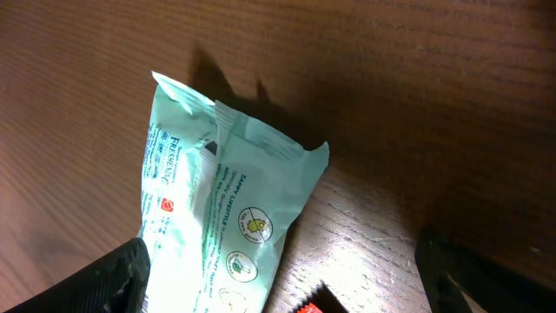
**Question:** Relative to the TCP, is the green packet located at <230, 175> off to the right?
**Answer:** no

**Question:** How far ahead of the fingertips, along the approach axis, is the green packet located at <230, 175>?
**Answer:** 1.4 centimetres

